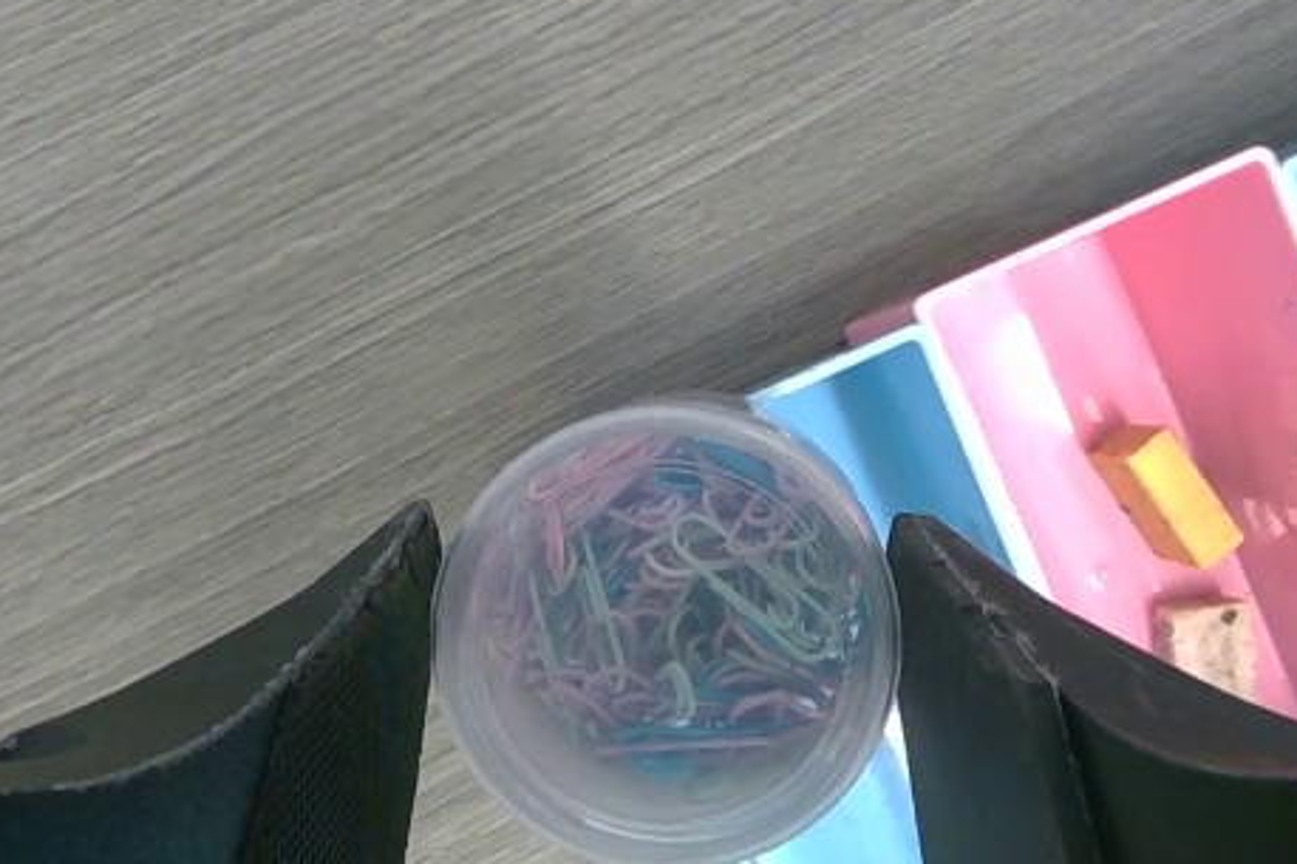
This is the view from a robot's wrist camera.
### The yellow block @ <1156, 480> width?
About 0.020 m across.

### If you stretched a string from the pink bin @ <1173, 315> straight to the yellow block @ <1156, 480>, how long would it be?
roughly 0.038 m

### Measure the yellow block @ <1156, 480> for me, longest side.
Maybe 0.037 m.

